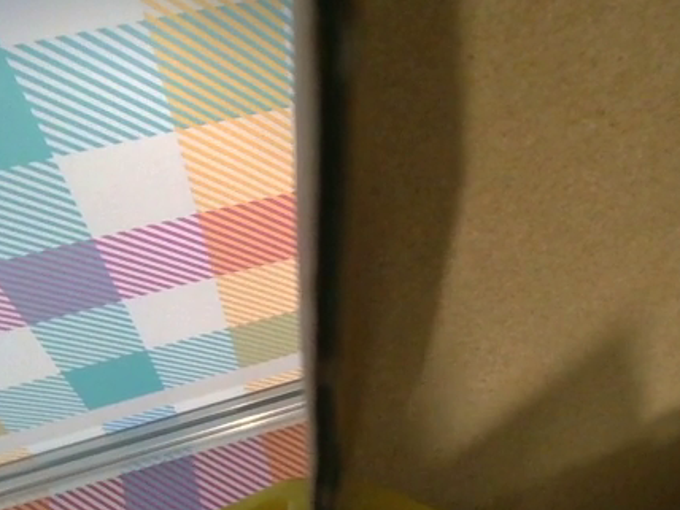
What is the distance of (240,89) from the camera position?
44.6 centimetres

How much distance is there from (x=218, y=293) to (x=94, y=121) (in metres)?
0.228

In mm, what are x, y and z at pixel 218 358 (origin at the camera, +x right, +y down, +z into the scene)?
(-137, 116, 693)

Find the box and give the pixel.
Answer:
(577, 213)

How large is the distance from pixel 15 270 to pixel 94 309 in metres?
0.086

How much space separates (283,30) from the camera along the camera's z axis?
0.421 meters

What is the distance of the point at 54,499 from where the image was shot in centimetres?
71.7

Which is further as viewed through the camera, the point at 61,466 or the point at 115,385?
the point at 61,466

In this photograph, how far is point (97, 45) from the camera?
1.274 ft

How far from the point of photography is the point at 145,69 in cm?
41.0

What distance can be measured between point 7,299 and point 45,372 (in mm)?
121

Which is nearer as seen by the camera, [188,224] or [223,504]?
[188,224]

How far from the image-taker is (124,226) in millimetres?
506

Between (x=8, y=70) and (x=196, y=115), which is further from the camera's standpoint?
(x=196, y=115)

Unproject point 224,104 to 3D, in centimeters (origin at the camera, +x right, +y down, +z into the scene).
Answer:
(-8.3, -10.8, 45.0)

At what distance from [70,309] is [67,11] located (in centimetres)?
28.5

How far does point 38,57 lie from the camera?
0.382m

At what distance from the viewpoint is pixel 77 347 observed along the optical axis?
600 millimetres
